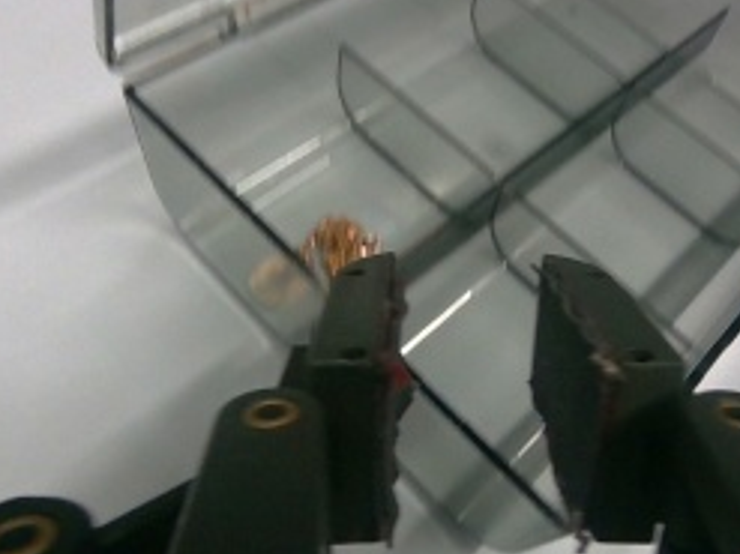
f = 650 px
Query: From pixel x=660, y=247, how far is pixel x=528, y=145? Report lengths in cm.
Result: 5.0cm
Query: How far away from the viewer does pixel x=660, y=247 sit? Report lengths in cm.
Result: 18.7cm
Query: How far off is pixel x=675, y=148 from whoever took this picture? Report lengths in cm.
Result: 18.6cm
Query: Between pixel x=319, y=208 and pixel x=130, y=447, which is at greater depth?
Result: pixel x=319, y=208
Query: Depth to pixel x=528, y=145, please. Report lengths in cm.
Result: 20.1cm
Query: How much distance separates the camera from pixel x=193, y=250? Report lengths in cm.
Result: 17.2cm
